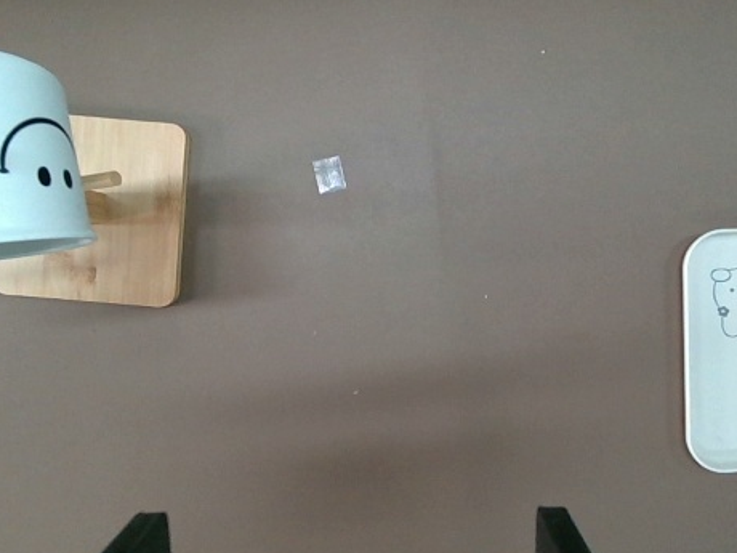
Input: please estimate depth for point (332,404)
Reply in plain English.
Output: Along the camera's viewing axis, point (332,404) is 55.7 centimeters out.
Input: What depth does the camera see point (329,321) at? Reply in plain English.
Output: Seen from the camera, point (329,321) lies at a depth of 55.5 centimeters.
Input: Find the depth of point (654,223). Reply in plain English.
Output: The camera is separated from point (654,223) by 54.2 centimeters.
